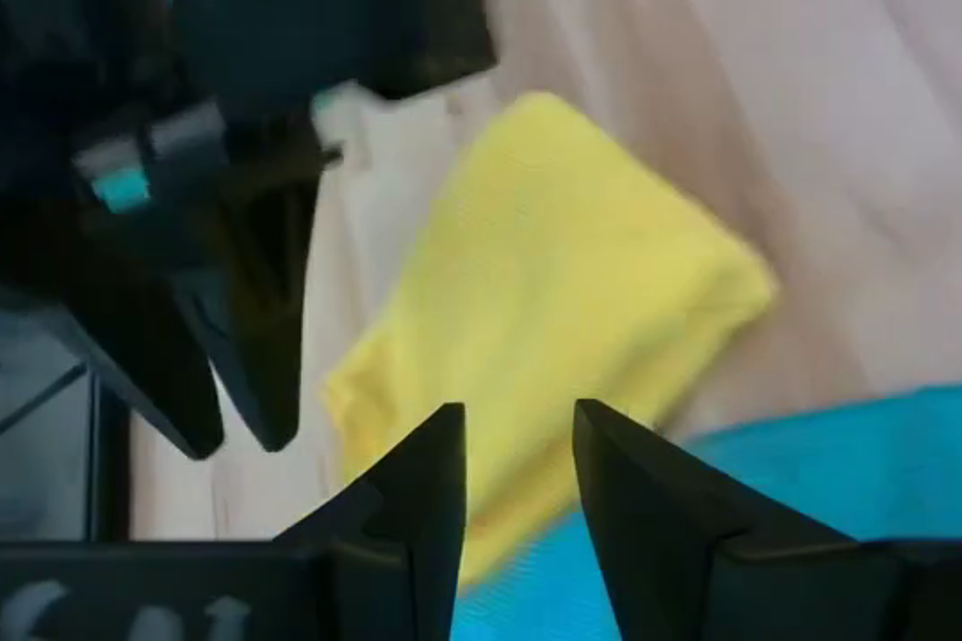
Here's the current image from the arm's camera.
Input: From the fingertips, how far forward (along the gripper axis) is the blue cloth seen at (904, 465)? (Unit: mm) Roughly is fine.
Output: 27 mm
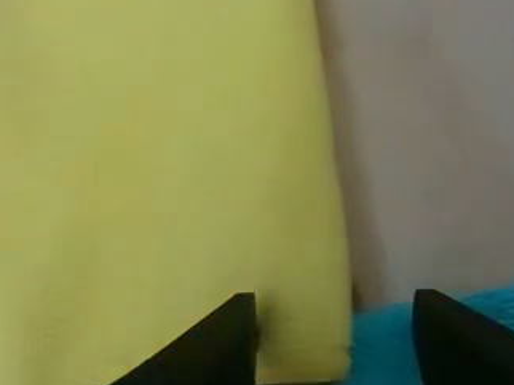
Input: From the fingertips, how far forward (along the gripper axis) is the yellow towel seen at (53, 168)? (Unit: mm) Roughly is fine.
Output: 64 mm
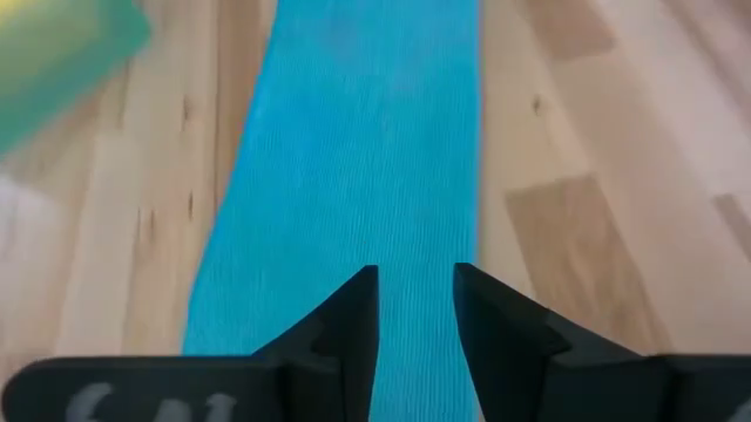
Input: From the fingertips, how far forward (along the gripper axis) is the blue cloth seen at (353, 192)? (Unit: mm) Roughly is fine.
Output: 109 mm
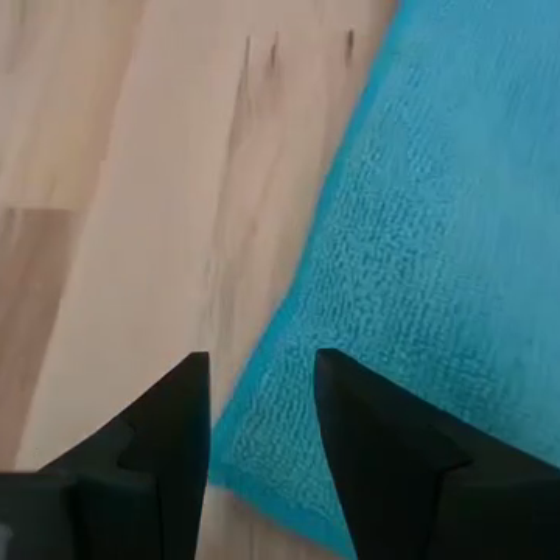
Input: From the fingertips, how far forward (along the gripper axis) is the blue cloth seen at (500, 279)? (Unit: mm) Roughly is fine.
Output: 29 mm
